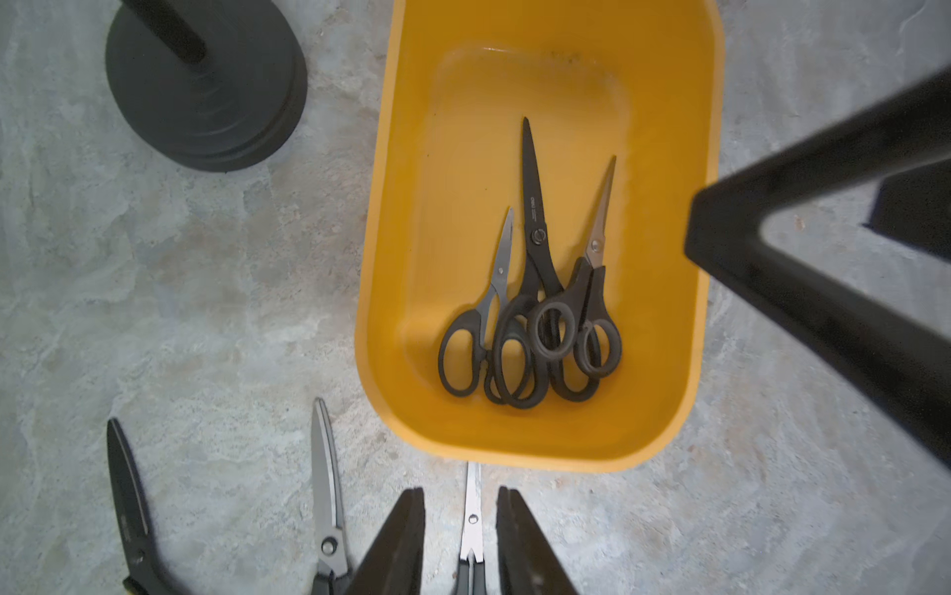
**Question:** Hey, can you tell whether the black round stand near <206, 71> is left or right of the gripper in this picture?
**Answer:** left

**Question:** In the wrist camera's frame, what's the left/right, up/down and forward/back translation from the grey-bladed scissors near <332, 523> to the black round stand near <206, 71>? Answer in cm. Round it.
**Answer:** left 7, up 25, back 1

